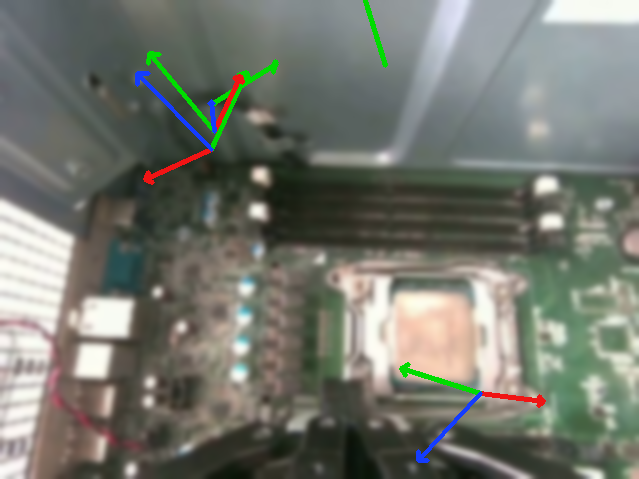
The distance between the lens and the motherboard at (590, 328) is 20cm.
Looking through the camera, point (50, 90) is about 12cm away.
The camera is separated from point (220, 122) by 19cm.
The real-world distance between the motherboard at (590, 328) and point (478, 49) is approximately 15cm.
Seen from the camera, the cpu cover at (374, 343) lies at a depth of 19cm.
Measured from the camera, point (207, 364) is 19cm away.
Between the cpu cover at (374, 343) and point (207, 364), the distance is 8cm.
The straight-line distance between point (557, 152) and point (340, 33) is 13cm.
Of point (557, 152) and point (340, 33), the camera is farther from point (557, 152).
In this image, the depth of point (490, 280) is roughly 20cm.
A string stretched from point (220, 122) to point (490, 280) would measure 15cm.
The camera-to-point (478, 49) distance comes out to 14cm.
